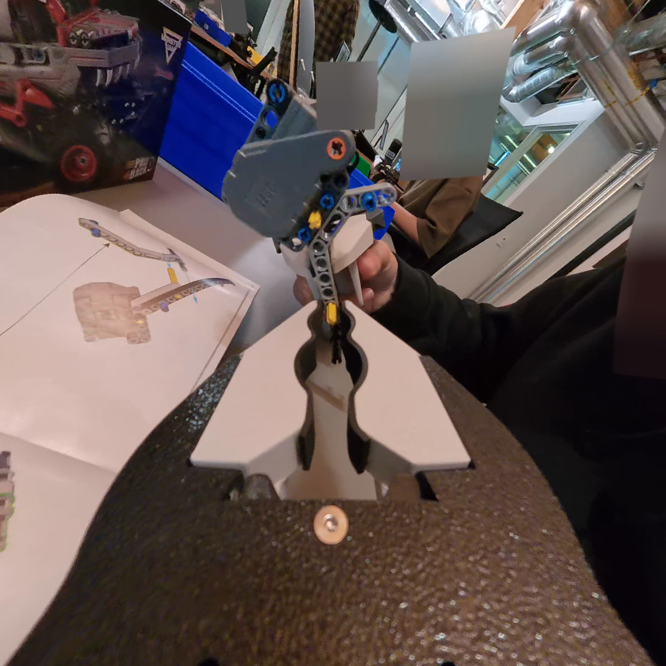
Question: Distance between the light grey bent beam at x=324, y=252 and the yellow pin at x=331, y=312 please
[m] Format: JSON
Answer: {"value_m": 0.028}

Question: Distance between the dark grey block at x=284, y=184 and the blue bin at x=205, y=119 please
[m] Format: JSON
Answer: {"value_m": 0.300}

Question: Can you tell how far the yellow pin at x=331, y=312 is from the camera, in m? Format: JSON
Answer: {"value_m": 0.133}

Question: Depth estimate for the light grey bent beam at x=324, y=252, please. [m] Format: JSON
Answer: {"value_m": 0.129}

